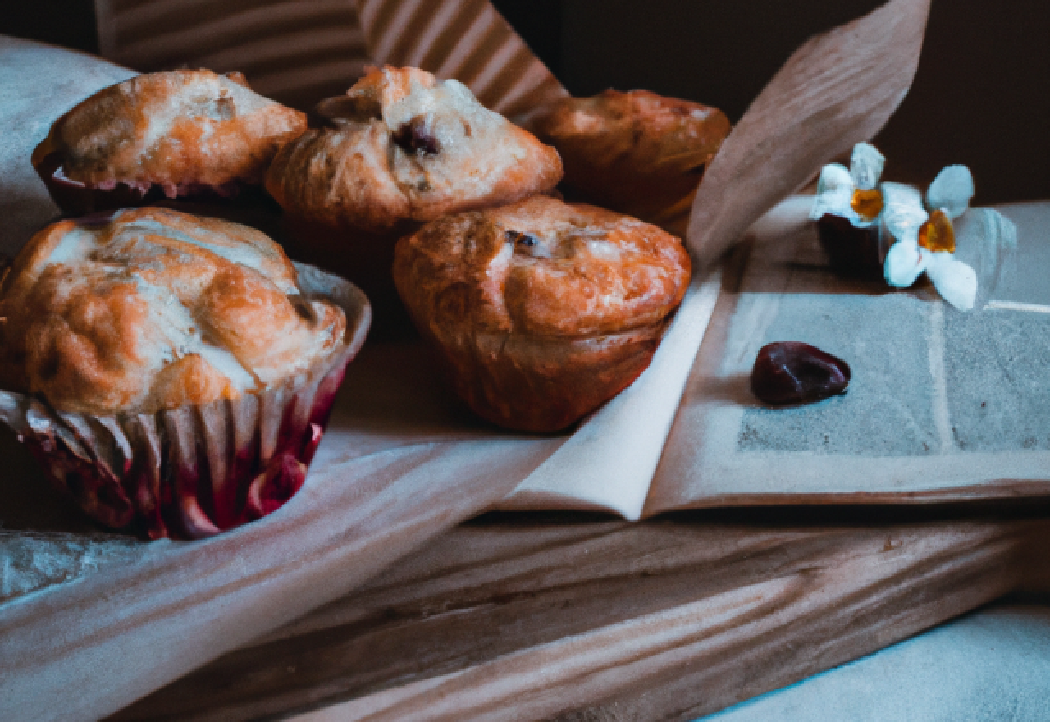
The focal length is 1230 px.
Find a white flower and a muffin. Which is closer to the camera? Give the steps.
White flower: pixel (929, 235), depth ≈ 35.5 cm
Muffin: pixel (397, 171), depth ≈ 29.9 cm
Comparison: 29.9 < 35.5
Answer: muffin
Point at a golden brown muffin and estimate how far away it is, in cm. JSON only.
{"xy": [542, 306], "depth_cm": 27.4}
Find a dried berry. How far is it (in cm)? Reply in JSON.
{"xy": [798, 373], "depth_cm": 30.2}
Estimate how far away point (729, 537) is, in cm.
26.9
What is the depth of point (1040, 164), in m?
0.410
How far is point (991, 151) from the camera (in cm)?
41.5
